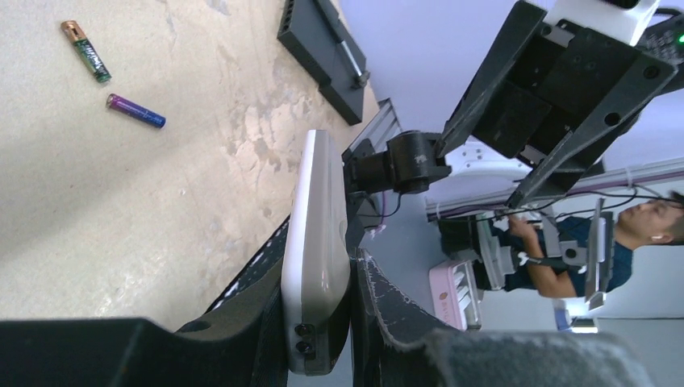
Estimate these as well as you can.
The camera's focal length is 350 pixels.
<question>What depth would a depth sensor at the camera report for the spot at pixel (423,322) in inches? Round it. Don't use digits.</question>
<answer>Three inches.</answer>
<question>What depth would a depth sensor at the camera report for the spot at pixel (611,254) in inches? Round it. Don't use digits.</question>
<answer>Twenty-four inches.</answer>
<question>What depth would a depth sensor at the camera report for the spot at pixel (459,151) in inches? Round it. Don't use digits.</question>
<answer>Twenty inches.</answer>
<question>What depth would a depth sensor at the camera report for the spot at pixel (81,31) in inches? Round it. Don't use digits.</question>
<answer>Ten inches.</answer>
